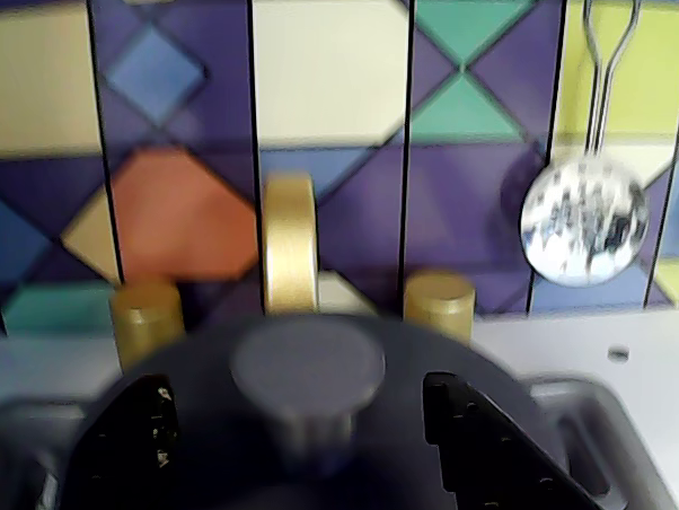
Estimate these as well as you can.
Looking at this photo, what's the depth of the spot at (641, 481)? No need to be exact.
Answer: Estimated at 23 cm.
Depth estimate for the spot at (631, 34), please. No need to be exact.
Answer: Approximately 27 cm.
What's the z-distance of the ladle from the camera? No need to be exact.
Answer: It's roughly 29 cm from the lens.
